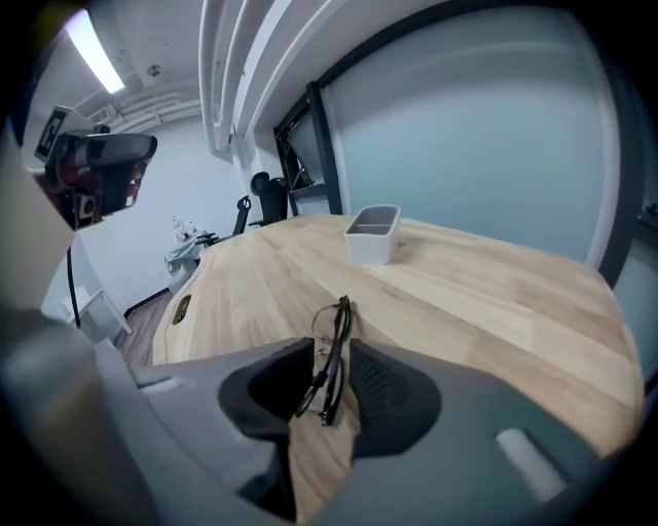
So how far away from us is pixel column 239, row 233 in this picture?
About 1.64 m.
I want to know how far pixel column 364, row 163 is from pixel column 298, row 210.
About 1.37 m.
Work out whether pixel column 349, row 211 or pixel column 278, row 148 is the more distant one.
Pixel column 278, row 148.
